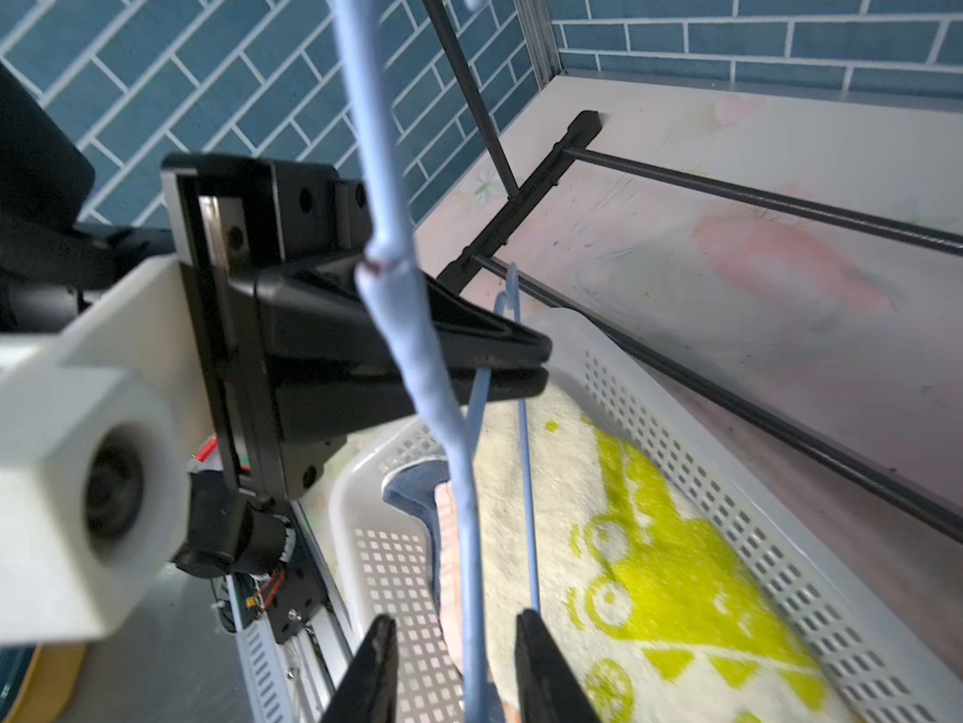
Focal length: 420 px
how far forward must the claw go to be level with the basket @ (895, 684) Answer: Around 0.052 metres
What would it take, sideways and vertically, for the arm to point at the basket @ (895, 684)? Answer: Right by 0.202 metres, then down by 0.108 metres
